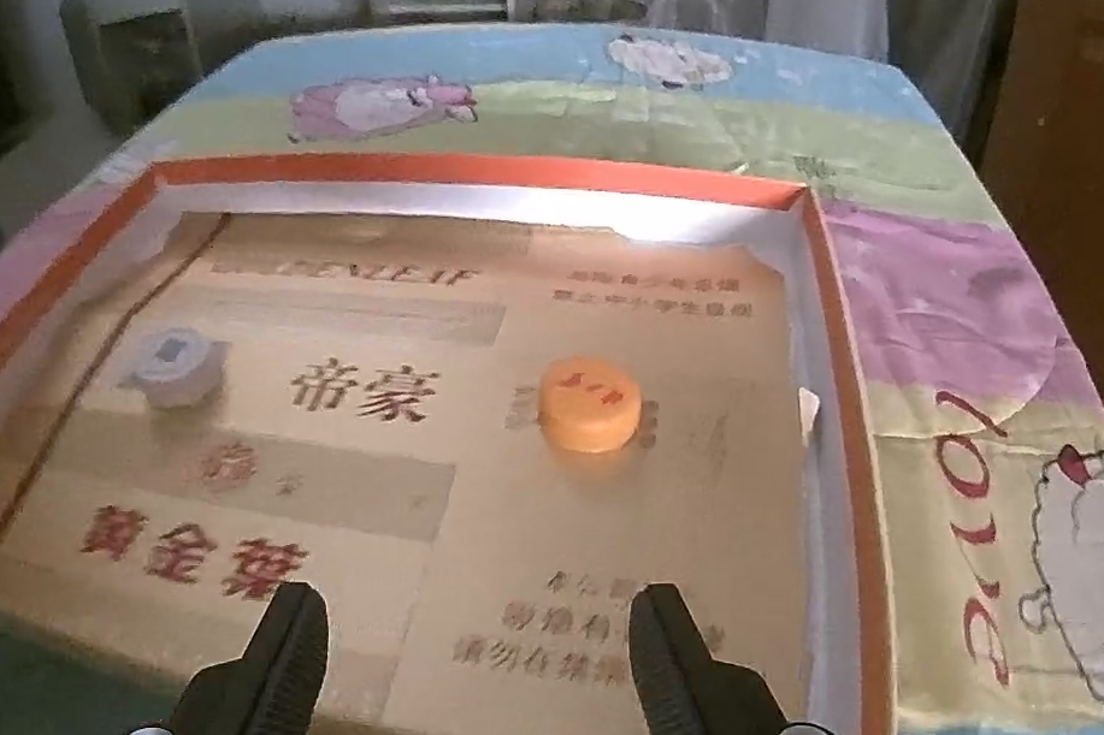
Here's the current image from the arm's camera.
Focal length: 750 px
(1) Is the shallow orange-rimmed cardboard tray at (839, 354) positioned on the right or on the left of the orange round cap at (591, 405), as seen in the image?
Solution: right
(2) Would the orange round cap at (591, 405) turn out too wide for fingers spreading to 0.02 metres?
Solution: Yes.
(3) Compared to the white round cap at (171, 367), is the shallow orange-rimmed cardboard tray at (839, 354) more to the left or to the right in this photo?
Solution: right
